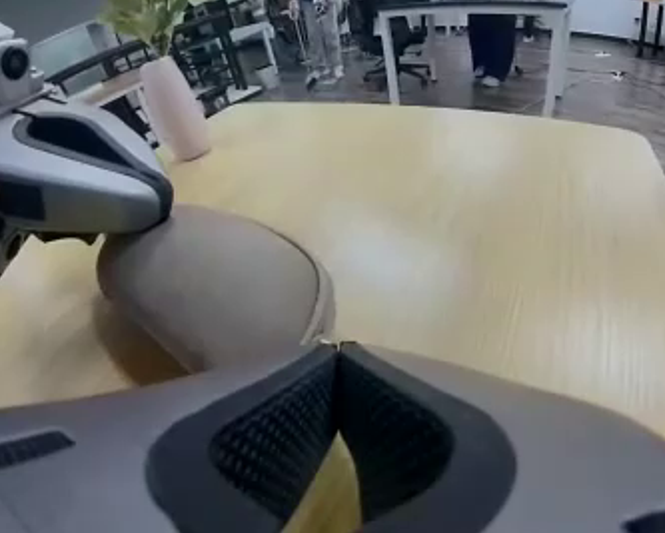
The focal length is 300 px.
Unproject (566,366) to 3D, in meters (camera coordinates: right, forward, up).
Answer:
(0.100, 0.114, -0.048)

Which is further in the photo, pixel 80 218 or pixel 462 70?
pixel 462 70

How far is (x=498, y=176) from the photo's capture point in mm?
205

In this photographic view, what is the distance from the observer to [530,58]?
7.984 feet

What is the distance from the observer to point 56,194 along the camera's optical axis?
0.097m

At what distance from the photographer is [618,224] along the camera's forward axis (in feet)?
0.486

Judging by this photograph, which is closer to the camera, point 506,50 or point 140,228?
point 140,228

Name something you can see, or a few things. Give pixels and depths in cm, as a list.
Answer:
- case (200, 280): 12.5 cm

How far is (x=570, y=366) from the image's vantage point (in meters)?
0.113

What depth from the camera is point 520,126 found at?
0.247 metres

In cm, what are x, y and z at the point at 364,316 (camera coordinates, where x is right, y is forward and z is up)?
(1.6, 15.6, -2.6)

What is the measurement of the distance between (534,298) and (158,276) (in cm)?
17.8

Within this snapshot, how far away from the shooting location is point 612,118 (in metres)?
1.426

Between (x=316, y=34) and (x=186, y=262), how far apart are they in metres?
3.525

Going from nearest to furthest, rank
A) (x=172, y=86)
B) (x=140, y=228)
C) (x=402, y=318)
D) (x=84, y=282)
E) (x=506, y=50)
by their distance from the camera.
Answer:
(x=140, y=228) < (x=402, y=318) < (x=84, y=282) < (x=172, y=86) < (x=506, y=50)

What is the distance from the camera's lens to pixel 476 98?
77.53 inches

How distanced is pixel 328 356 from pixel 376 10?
2645mm
